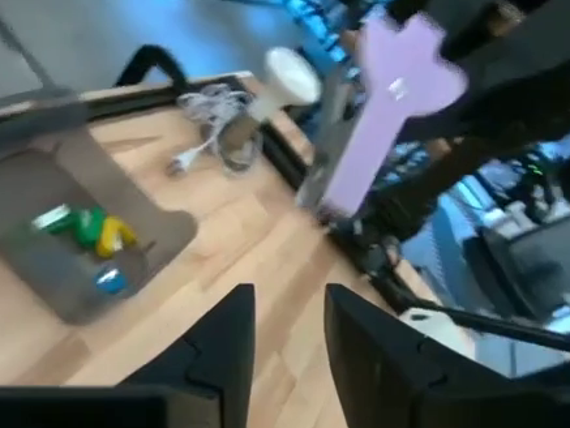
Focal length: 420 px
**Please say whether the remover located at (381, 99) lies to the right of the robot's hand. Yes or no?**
yes

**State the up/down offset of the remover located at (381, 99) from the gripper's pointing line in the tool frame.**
4.9 cm up

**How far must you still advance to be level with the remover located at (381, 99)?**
2.1 cm

